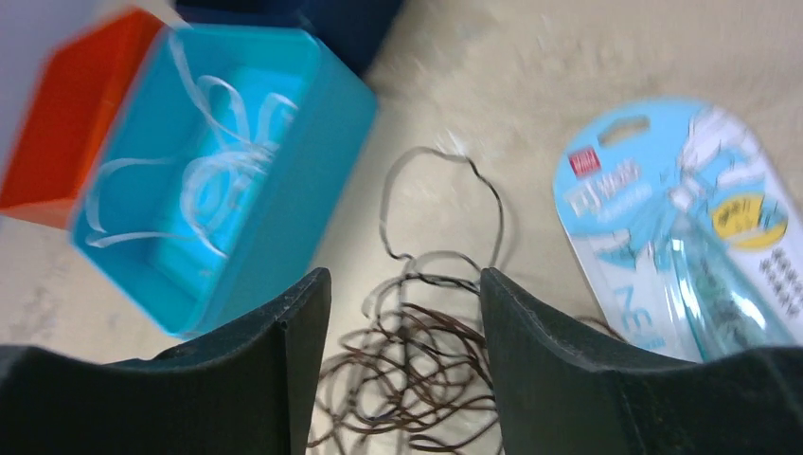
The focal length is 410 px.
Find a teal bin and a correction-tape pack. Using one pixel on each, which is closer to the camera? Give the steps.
Teal bin: pixel (190, 179), depth ~ 34.2 cm
Correction-tape pack: pixel (678, 213), depth ~ 17.0 cm
Compare the depths: 17.0 < 34.2
Closer to the camera: correction-tape pack
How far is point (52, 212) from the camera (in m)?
0.36
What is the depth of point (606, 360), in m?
0.07
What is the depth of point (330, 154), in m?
0.24
